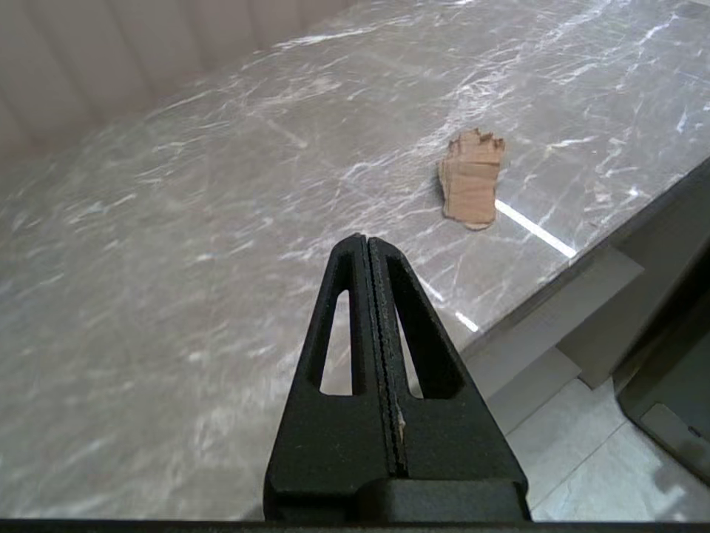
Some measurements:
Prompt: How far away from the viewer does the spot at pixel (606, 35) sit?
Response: 0.579 metres

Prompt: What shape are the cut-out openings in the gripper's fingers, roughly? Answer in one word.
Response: Triangular

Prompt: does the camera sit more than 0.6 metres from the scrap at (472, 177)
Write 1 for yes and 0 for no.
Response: 0

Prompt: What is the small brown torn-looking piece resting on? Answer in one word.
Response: Countertop

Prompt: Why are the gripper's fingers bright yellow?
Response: They're black, not yellow.

